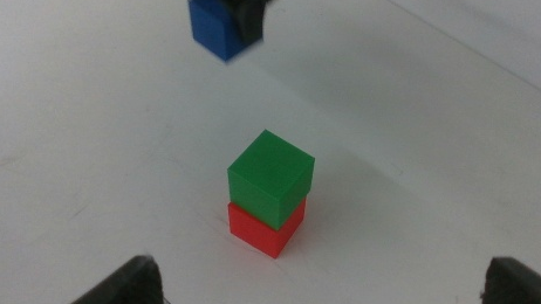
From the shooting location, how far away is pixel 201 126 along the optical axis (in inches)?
22.14

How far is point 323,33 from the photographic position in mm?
661

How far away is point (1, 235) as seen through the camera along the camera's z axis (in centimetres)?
47.9

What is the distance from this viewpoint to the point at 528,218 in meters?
0.510

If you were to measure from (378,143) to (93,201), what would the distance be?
0.958 feet

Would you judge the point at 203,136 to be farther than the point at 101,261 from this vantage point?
Yes

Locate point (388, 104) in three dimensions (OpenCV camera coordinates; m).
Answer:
(0.133, -0.053, 0.592)

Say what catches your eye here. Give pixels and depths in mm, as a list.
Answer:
- blue cube [220, 27]: 461 mm

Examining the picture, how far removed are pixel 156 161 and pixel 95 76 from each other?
14.1 cm

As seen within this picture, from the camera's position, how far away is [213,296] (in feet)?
1.484

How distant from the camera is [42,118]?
561mm

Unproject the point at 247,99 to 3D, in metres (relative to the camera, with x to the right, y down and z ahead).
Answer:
(-0.025, -0.058, 0.588)

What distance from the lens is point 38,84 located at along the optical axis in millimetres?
589

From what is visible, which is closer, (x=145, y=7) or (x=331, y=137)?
(x=331, y=137)

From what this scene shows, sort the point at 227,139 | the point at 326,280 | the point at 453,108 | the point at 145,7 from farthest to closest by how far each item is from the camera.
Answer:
the point at 145,7
the point at 453,108
the point at 227,139
the point at 326,280

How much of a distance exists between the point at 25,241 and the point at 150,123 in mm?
166

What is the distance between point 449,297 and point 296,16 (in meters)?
0.391

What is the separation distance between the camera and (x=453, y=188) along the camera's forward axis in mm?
528
